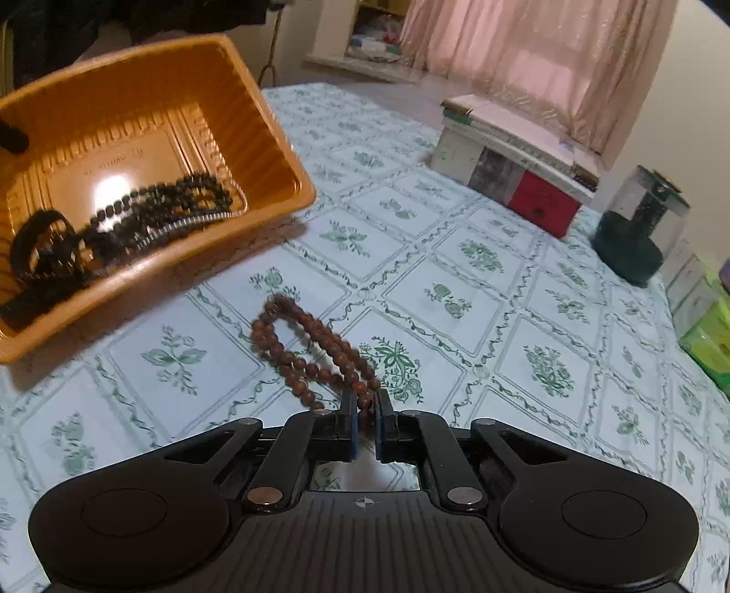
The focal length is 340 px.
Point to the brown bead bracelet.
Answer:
(310, 351)

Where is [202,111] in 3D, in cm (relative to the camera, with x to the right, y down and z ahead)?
(-15.6, -19.7, 26.0)

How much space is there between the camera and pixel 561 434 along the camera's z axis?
0.617ft

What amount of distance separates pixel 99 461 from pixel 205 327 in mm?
103

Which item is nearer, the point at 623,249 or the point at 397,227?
the point at 397,227

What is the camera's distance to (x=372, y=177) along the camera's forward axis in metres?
0.366

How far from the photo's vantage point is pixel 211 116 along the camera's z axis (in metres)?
0.259

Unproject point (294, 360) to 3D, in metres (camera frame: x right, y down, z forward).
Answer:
(-0.038, 0.025, 0.186)

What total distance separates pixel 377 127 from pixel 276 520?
0.577 metres

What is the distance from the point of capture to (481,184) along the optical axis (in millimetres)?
422

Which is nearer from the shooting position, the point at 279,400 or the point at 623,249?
the point at 279,400

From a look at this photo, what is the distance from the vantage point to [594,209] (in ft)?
1.746

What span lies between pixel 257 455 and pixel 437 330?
173 mm

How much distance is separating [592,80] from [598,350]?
184.4 cm

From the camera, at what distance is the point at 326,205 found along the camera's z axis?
1.005ft

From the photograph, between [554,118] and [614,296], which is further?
[554,118]

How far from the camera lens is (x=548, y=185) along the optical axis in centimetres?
37.2

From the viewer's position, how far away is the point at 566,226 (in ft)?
1.273

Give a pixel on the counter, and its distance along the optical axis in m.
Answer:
(479,329), 0.238 m
